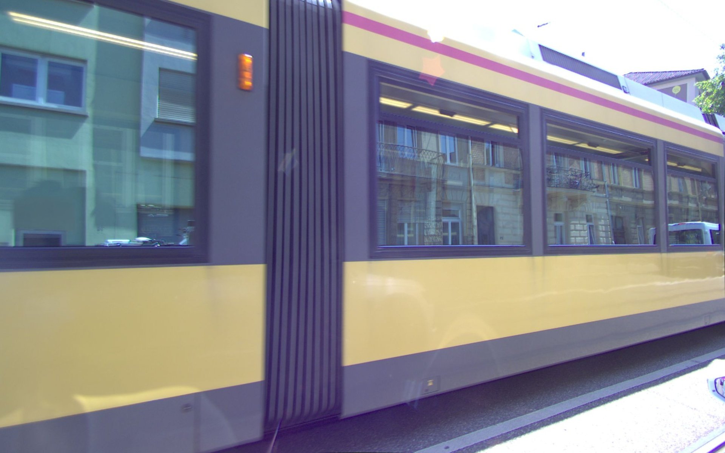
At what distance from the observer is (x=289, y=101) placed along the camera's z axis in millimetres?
2204

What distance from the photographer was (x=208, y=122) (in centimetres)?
409

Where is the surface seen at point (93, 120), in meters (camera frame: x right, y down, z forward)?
(-1.30, -0.50, 1.78)

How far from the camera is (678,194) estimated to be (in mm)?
4526

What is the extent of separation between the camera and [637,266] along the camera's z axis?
13.7 ft

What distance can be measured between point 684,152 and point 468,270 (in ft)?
13.5

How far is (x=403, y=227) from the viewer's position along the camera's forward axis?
2570mm

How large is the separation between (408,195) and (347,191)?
1.49 ft

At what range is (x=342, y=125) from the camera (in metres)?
2.42

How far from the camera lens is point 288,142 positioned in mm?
2205

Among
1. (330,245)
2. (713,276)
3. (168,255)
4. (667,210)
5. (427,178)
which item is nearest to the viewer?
(168,255)

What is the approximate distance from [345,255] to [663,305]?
428cm

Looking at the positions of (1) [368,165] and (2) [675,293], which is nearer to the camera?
(1) [368,165]

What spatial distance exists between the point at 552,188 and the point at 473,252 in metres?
1.13

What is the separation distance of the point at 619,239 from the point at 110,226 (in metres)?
4.86

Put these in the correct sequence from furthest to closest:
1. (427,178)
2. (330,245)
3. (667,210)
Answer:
(667,210) > (427,178) > (330,245)

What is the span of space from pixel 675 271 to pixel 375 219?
4.38 meters

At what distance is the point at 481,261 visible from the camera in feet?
9.65

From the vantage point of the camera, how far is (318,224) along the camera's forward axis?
2283mm

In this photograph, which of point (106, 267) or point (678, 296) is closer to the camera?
point (106, 267)

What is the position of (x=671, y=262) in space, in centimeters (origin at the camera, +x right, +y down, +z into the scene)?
(380, 40, 460)

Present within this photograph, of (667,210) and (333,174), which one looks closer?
(333,174)

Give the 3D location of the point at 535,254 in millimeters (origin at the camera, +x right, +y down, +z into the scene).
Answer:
(1502, 211, 3282)
